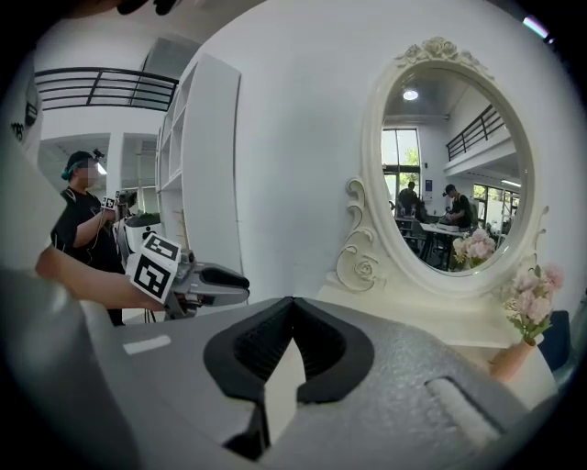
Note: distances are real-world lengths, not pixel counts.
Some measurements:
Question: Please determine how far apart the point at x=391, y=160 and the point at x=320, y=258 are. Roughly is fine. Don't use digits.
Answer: Thirty-five centimetres

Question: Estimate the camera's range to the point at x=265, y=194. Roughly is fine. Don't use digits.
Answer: Fifty-three centimetres

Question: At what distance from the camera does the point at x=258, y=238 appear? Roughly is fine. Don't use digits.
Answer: Sixty centimetres

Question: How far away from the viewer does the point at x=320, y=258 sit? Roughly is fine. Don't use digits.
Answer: Forty-five centimetres

